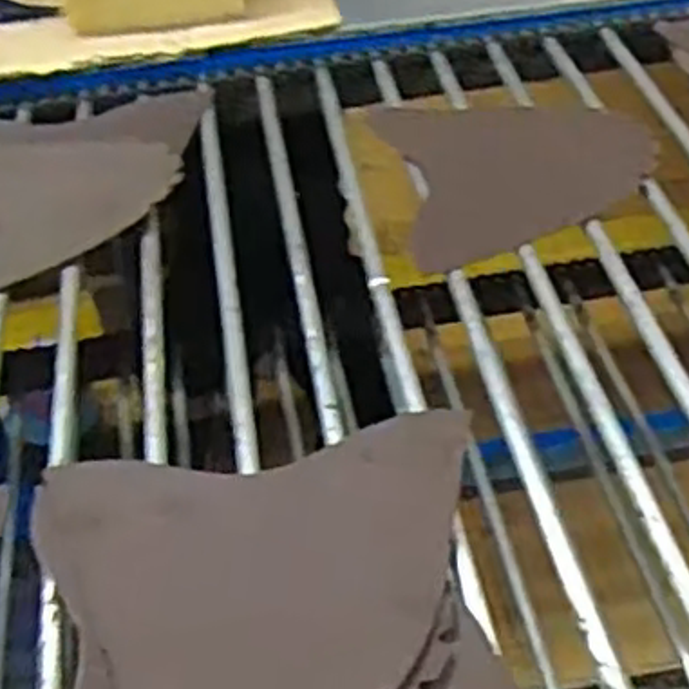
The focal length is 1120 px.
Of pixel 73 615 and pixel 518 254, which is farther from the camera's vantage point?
pixel 518 254

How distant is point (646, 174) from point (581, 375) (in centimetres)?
24.8

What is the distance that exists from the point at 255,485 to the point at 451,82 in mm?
524

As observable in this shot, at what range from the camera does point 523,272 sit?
2.708ft

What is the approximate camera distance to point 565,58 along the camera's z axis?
106.9 cm

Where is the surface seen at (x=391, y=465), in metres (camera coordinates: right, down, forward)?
(0.029, 0.074, 0.673)

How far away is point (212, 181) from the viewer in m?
0.96

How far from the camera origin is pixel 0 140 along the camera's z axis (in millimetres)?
1040

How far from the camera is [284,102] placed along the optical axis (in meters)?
1.04

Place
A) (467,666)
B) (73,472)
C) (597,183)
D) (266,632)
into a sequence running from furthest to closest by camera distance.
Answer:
(597,183) → (73,472) → (266,632) → (467,666)

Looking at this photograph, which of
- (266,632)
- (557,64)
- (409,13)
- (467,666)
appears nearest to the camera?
(467,666)

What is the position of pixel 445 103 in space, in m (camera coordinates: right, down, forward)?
(0.092, -0.218, 1.024)

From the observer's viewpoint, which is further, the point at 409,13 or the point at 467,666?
the point at 409,13

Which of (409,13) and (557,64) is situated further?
(409,13)

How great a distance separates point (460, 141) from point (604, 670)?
54.1 centimetres

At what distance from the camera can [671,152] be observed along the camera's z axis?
92.0 centimetres

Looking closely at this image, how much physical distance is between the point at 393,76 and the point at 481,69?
0.276 ft

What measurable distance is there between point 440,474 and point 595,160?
14.67 inches

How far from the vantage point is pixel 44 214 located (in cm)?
94.1

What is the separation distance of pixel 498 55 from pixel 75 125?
40.7cm

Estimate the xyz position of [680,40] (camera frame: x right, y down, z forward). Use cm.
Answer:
(32.1, -28.9, 106.9)

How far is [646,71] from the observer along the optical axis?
3.377 feet

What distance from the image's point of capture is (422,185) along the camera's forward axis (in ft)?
3.03
